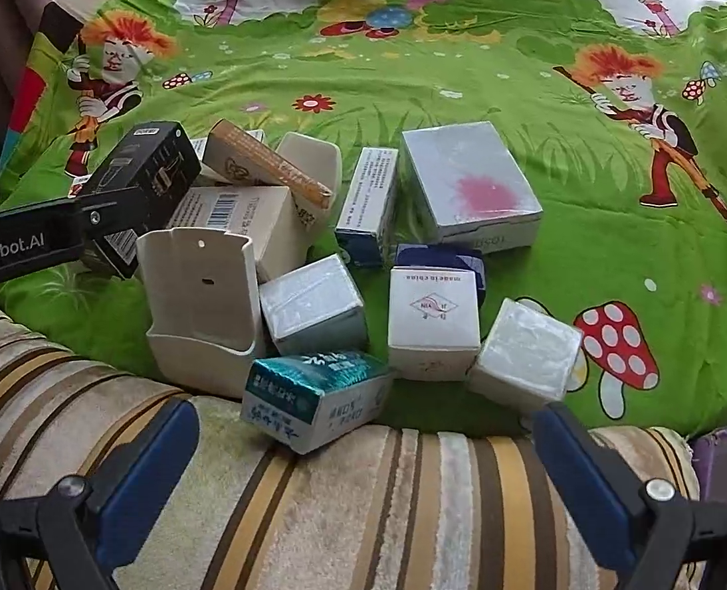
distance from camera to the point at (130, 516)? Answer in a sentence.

The z-distance from the camera to the point at (130, 516) is 2.6in.

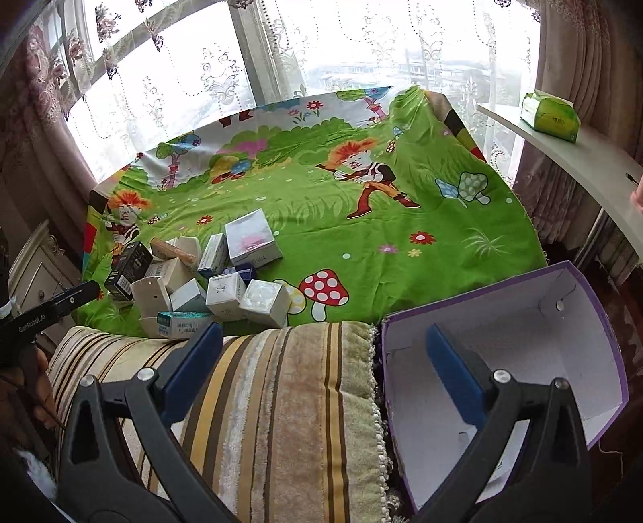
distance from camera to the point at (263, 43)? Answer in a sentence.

The z-distance from the camera to the point at (263, 43) is 19.7in.

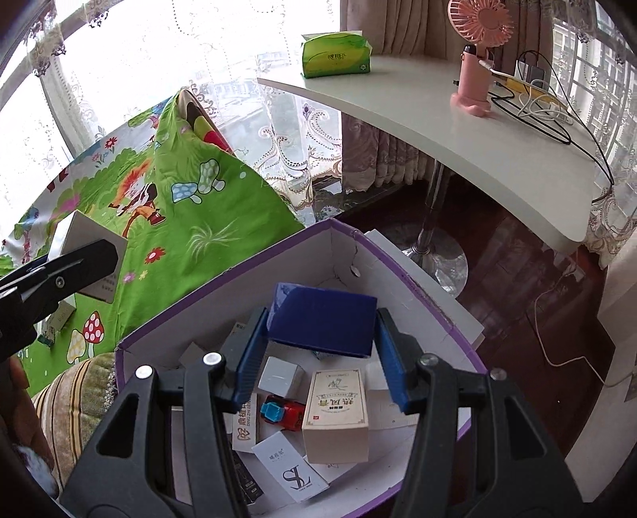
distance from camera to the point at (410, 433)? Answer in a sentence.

The z-distance from the camera to the point at (410, 433) is 8.1in.

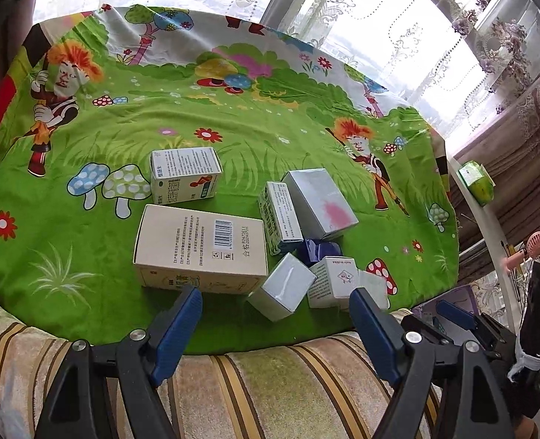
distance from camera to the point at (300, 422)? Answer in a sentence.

The z-distance from the camera to the point at (300, 422) is 3.8in.

